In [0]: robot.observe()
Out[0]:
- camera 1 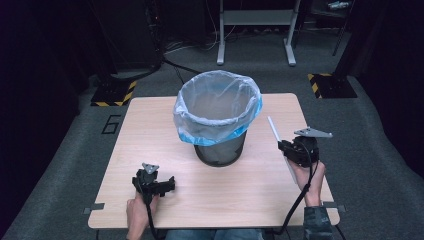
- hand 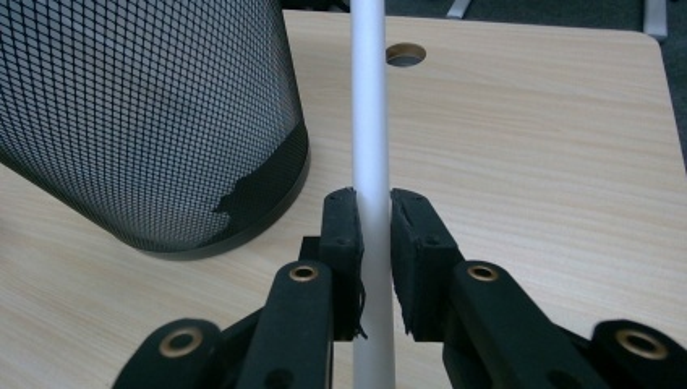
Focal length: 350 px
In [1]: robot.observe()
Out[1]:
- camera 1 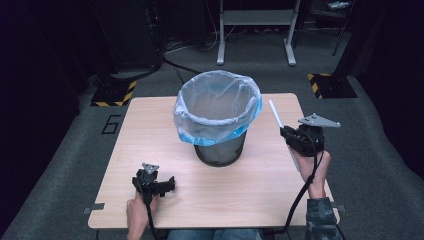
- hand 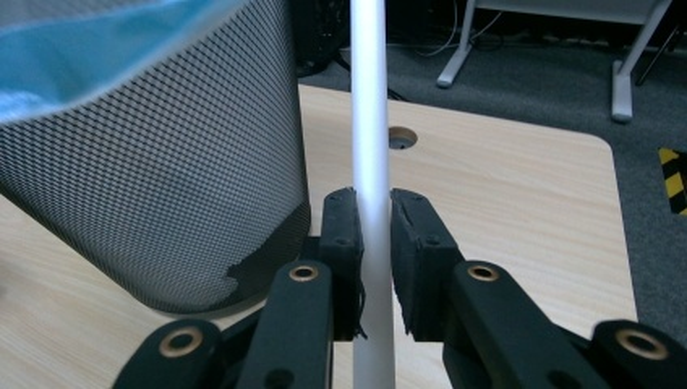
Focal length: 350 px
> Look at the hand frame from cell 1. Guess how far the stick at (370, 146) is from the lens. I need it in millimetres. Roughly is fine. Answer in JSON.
{"value_mm": 110}
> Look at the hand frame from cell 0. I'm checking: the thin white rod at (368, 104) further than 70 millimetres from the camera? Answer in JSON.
{"value": true}
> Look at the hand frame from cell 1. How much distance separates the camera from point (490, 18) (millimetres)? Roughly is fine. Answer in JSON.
{"value_mm": 1882}
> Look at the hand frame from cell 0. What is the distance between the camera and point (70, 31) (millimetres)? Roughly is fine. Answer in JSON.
{"value_mm": 141}
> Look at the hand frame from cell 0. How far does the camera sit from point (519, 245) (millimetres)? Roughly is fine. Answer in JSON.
{"value_mm": 256}
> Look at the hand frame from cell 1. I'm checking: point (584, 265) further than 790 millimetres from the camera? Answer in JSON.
{"value": false}
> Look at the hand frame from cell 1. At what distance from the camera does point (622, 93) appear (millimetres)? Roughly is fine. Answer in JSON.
{"value_mm": 1522}
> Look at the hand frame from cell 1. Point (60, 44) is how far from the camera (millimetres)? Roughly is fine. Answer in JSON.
{"value_mm": 113}
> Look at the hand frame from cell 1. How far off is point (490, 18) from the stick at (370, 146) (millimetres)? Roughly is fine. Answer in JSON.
{"value_mm": 2149}
